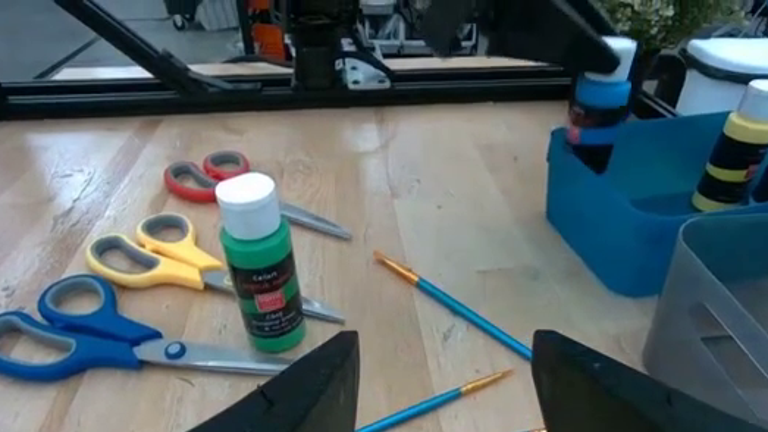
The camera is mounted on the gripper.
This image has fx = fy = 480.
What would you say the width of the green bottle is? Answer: 1.2 inches
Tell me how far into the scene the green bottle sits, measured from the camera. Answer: 9.0 inches
